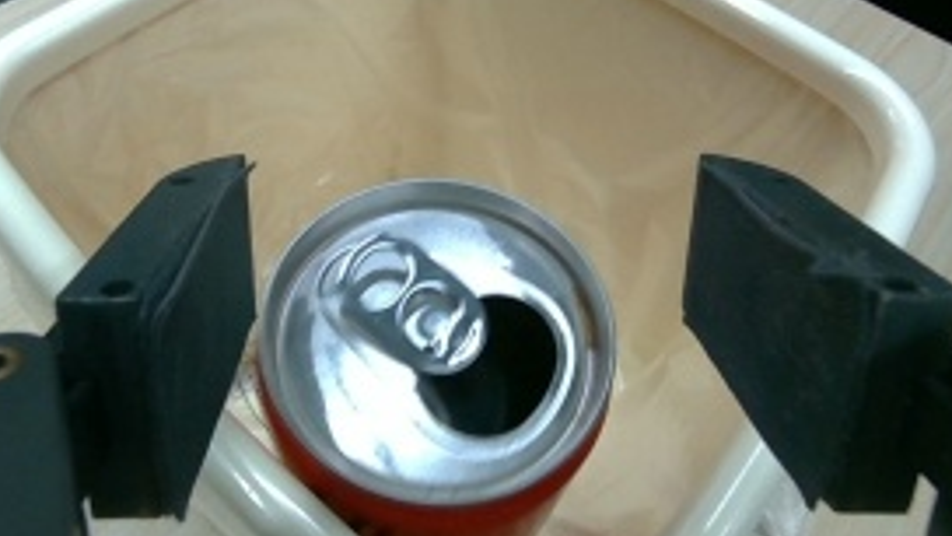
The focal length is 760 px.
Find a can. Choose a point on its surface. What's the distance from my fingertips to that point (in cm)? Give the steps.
Where the fingertips would meet: pixel (481, 208), depth: about 11.4 cm
Can: pixel (439, 338), depth: about 11.6 cm
Ahead = object depth - fingertip depth = 11.6 - 11.4 = 0.2 cm
Right of the fingertips: about -0.6 cm
Down from the fingertips: about 2.0 cm
Straight-line distance = sqrt(ahead^2 + right^2 + down^2) = sqrt(0.2^2 + (-0.6)^2 + 2.0^2) = 2.1 cm
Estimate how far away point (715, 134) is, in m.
0.204
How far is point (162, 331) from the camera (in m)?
0.069
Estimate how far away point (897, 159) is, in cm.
15.6
